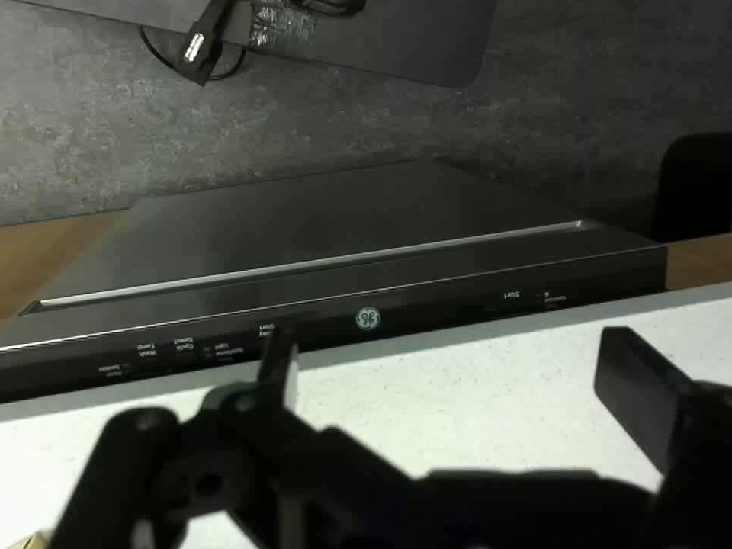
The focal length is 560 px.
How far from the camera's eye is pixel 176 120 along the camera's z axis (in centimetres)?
112.9

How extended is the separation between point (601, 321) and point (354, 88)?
2.889 feet

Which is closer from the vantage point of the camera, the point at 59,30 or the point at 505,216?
the point at 505,216

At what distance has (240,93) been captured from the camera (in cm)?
113.7

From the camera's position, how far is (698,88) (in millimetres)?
1360

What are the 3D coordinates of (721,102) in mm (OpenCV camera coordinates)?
(847, -411, 1385)

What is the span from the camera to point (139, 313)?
0.473 metres

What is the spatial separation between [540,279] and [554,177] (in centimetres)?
94.6

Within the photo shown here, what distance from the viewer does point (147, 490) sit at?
0.089m

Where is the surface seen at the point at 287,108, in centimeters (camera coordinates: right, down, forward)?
(-16.5, -34.9, 116.9)

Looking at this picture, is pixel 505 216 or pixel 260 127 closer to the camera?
pixel 505 216

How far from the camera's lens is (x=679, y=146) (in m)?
1.400

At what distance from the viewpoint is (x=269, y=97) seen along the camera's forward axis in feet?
3.782

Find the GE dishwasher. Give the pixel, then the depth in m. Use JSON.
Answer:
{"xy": [335, 229], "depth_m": 0.683}

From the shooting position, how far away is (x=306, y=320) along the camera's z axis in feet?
1.515

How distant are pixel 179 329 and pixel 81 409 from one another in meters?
0.093

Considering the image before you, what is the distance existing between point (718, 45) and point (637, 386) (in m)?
1.509

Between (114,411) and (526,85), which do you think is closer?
(114,411)
